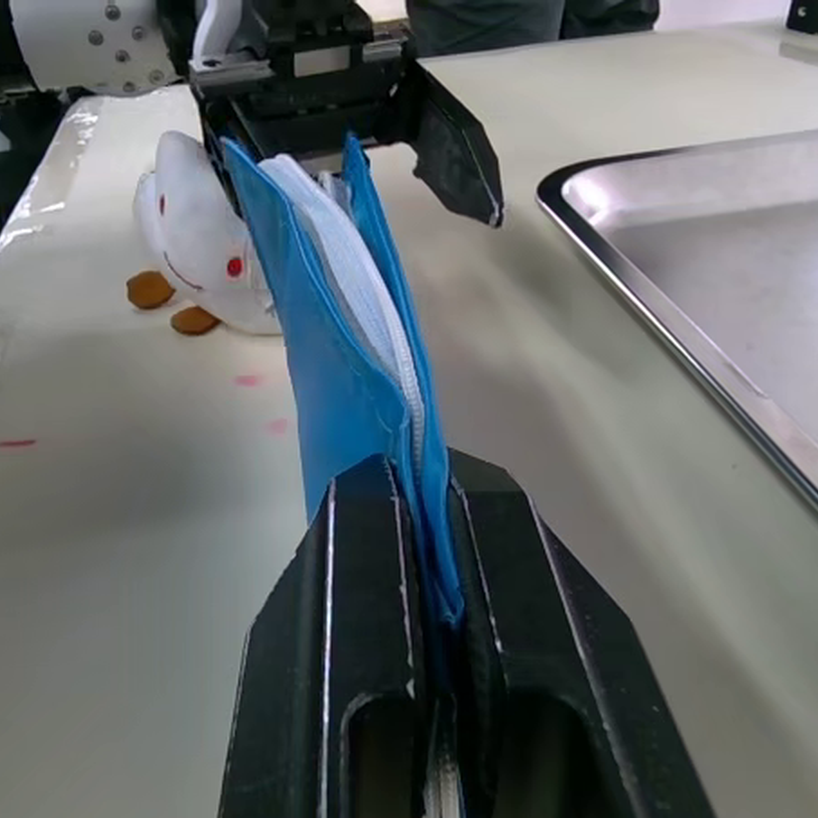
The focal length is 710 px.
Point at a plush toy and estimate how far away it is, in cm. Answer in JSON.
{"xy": [203, 257], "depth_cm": 26.2}
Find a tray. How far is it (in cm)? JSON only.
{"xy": [764, 253], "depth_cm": 28.7}
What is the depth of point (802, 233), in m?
0.30
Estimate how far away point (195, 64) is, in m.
0.22
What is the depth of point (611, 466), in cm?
19.4
